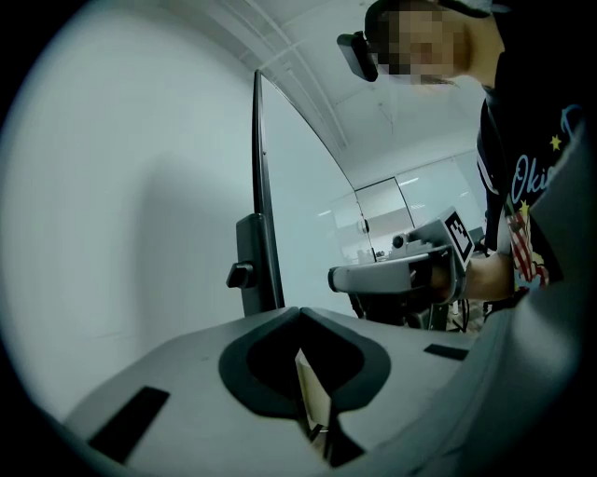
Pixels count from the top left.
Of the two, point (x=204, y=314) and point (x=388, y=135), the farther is point (x=388, y=135).
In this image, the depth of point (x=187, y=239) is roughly 35 centimetres.
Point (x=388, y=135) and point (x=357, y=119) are 68 centimetres apart.
